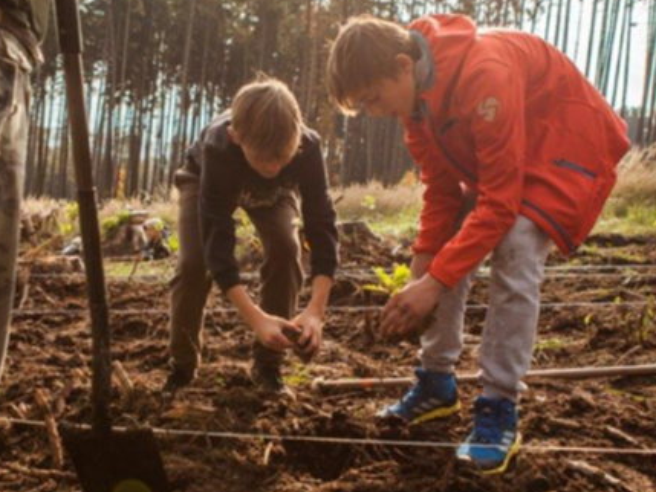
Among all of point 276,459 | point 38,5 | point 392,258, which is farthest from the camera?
point 392,258

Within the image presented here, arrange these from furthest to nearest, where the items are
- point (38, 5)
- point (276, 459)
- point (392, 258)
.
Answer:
point (392, 258)
point (276, 459)
point (38, 5)

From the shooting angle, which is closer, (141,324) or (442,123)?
(442,123)

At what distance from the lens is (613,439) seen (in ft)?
7.94

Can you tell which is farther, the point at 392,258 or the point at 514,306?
the point at 392,258

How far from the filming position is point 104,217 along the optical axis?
35.1 ft

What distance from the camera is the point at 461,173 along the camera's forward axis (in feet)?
8.30

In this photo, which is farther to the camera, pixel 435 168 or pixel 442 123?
pixel 435 168

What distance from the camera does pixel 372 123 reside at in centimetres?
3271

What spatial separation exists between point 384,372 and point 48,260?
505 cm

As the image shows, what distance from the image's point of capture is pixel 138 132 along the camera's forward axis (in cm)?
3539

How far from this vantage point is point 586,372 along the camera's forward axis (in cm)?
306

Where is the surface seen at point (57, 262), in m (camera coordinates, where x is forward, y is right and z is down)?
(6.76, -3.16, 0.19)

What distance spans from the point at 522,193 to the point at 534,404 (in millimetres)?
996

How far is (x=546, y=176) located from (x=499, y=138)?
27 cm

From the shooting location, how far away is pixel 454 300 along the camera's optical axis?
267 cm

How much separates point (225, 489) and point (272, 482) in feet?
0.55

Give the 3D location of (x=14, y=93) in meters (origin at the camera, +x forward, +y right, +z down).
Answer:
(1.35, -0.73, -0.36)

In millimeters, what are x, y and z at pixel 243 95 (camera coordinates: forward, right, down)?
(2396, -338, -595)

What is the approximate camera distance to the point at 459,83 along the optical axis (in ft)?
7.37

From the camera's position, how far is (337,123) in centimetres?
3805

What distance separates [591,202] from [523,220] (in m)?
0.26

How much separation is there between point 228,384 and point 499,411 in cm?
129
